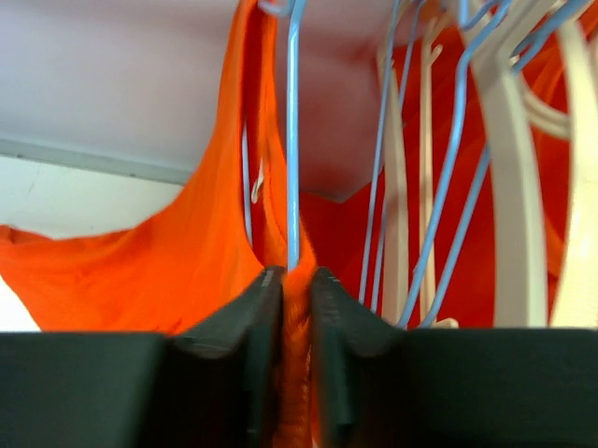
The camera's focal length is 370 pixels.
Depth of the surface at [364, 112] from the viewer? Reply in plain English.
From where the picture was taken, the surface at [364, 112] is about 48.2 centimeters away.
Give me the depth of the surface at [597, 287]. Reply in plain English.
The surface at [597, 287] lies at roughly 11.5 centimeters from the camera.
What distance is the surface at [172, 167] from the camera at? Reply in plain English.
Measured from the camera, the surface at [172, 167] is 58.9 centimeters away.
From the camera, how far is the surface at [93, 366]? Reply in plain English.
As far as I can tell, the surface at [93, 366] is 3.2 centimeters from the camera.
